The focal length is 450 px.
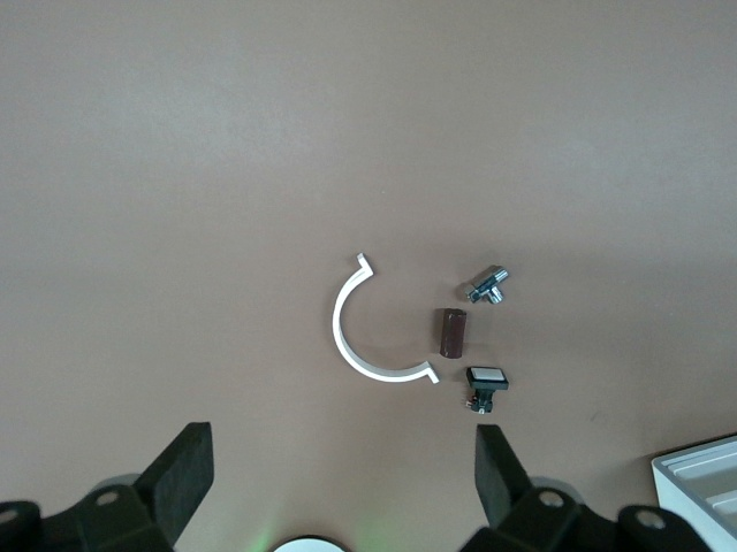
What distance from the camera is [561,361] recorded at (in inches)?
24.37

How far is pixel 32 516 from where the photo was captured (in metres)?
0.097

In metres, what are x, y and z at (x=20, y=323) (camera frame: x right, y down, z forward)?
(-0.471, 0.057, 0.592)

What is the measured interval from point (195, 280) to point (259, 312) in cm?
9.3

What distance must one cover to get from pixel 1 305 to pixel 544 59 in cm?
76.0

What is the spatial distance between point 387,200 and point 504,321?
0.227 meters

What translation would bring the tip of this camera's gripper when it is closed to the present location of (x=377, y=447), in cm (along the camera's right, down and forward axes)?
(1.8, 18.0, 48.0)

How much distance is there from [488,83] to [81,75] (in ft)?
1.594

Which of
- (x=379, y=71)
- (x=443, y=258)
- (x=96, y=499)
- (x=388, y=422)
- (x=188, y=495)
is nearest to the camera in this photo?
(x=96, y=499)

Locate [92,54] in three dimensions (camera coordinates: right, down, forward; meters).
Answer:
(-0.329, -0.266, 0.520)

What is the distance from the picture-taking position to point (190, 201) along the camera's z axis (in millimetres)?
561

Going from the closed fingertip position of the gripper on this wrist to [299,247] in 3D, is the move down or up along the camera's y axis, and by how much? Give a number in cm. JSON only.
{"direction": "up", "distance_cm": 10.5}

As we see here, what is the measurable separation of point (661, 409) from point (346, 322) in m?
0.474

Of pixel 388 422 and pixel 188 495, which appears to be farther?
pixel 388 422

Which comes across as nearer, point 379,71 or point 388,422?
point 379,71

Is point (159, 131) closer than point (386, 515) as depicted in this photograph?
Yes

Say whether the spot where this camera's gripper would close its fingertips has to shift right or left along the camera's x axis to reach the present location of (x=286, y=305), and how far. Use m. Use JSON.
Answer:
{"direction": "left", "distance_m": 0.104}

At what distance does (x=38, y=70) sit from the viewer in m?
0.523

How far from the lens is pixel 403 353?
612 millimetres

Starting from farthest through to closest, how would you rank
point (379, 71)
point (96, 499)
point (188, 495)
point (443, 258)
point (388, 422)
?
point (388, 422) > point (443, 258) > point (379, 71) > point (188, 495) > point (96, 499)

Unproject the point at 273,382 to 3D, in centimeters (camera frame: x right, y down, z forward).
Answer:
(-13.7, 14.1, 61.8)

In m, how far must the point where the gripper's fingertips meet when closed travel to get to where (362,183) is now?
0.437

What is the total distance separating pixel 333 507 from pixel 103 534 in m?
0.644

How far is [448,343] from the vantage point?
586 millimetres

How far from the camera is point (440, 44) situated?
52.5cm

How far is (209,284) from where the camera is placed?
0.585 metres

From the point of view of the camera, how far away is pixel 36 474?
2.112 ft
